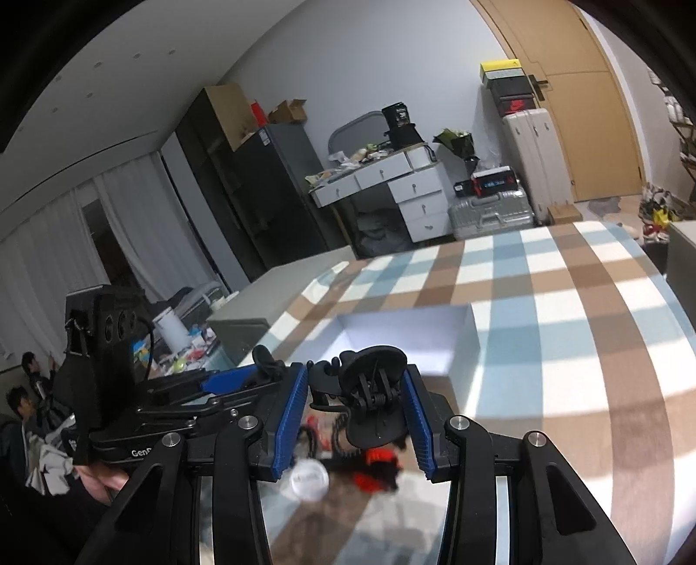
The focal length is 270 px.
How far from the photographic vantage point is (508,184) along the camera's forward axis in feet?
3.746

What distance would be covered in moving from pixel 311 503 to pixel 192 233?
11.613ft

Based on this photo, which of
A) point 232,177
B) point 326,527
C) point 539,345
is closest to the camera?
point 326,527

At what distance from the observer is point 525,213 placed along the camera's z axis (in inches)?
45.36

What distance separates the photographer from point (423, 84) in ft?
4.898

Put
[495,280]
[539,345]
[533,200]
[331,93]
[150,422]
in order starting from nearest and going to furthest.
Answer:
[150,422]
[539,345]
[495,280]
[533,200]
[331,93]

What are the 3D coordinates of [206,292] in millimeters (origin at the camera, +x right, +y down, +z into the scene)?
(-1052, -64, 1696)

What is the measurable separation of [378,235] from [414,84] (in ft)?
4.223

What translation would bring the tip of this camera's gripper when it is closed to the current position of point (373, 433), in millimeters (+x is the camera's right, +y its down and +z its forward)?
(7, 22, -20)

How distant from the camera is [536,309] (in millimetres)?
281

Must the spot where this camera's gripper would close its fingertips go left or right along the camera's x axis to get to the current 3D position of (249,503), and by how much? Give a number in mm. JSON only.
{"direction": "left", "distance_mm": 25}

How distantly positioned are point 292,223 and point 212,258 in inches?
60.06

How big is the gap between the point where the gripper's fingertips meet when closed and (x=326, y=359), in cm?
21.5

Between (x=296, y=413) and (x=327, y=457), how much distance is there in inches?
6.91

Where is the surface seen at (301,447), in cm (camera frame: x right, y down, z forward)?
(-5.9, 15.9, 25.8)

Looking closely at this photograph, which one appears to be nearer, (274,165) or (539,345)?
(539,345)

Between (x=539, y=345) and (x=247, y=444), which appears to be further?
(x=539, y=345)

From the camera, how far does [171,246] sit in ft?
9.179

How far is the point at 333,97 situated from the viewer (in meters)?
1.818

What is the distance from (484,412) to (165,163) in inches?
153.35

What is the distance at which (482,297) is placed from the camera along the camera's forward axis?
1.178ft

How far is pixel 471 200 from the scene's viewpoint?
4.216 ft

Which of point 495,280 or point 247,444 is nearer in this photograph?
point 247,444

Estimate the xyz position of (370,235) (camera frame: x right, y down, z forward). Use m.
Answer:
(0.123, -0.522, 2.076)

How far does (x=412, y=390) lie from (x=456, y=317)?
0.635ft

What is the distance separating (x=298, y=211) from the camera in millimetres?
2070

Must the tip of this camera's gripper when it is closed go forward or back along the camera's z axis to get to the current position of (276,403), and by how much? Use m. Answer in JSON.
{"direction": "back", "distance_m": 0.043}
